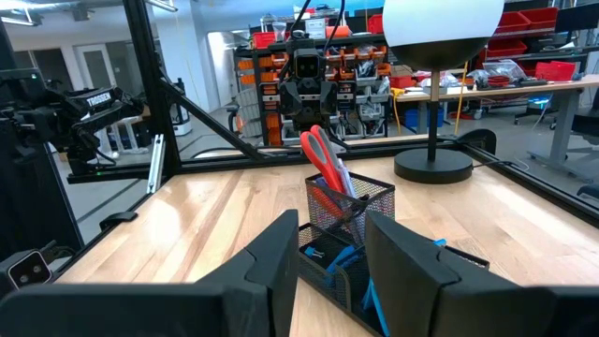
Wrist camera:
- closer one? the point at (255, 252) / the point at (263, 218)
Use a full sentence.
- Comparing the point at (255, 252) with the point at (263, 218), the nearer to the camera is the point at (255, 252).
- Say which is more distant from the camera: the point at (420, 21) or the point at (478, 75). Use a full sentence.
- For the point at (420, 21) versus the point at (478, 75), the deeper object is the point at (478, 75).
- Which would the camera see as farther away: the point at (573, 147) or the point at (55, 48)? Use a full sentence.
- From the camera's viewpoint, the farther of the point at (573, 147) and the point at (55, 48) is the point at (55, 48).
